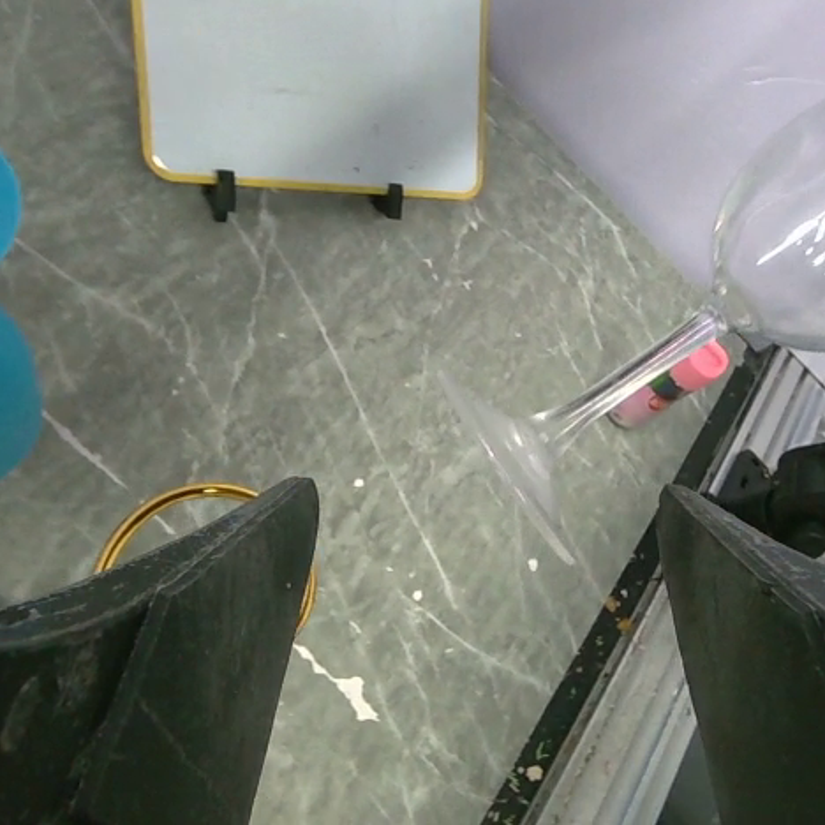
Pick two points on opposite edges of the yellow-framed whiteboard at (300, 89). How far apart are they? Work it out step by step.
Real size ≈ 30.0 cm
Edges: (138, 89), (485, 89)
Size in pixels = 485 - 138 = 347 px
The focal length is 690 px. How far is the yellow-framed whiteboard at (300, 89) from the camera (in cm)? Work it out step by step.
Depth = focal length × real size / size in pixels = 690 × 30.0 / 347 = 59.7 cm
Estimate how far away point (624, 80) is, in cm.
76.2
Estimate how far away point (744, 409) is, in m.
0.780
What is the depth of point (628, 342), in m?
0.728
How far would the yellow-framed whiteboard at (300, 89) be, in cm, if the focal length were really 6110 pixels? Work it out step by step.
Depth = focal length × real size / size in pixels = 6110 × 30.0 / 347 = 528.2 cm
